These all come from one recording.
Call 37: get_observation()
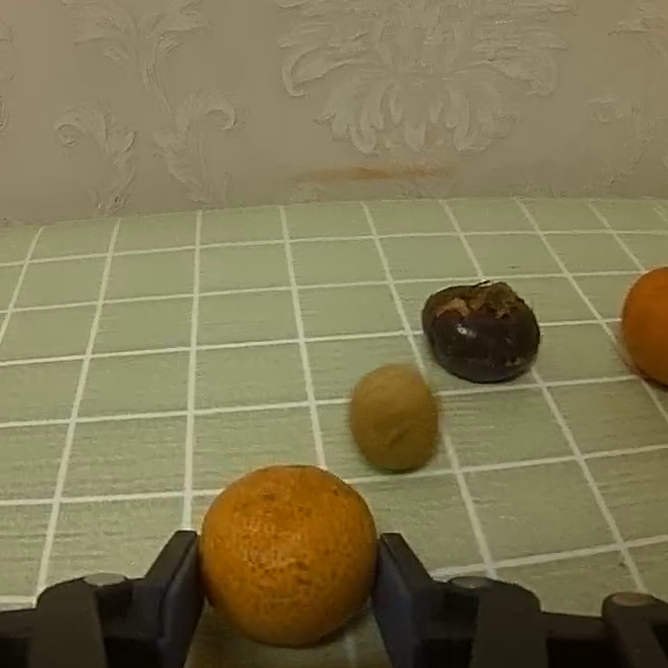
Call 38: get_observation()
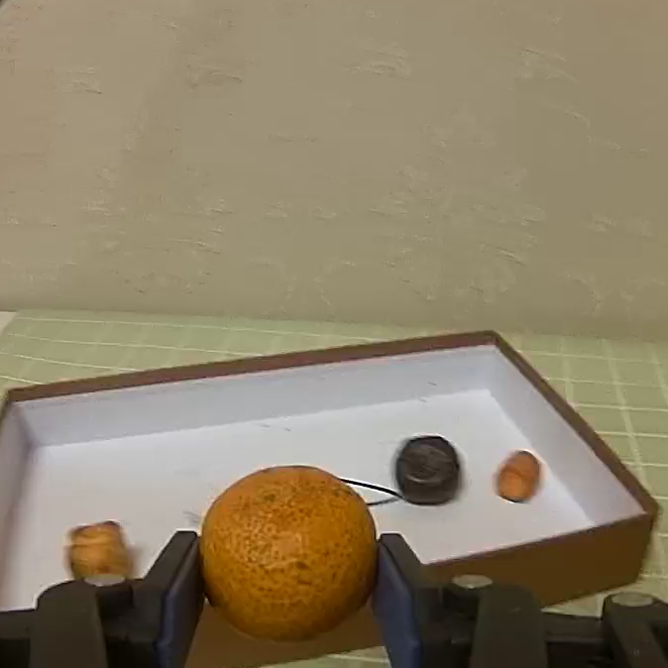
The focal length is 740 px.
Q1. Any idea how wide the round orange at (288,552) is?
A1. Roughly 3 centimeters.

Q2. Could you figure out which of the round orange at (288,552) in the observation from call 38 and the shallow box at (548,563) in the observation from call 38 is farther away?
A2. The shallow box.

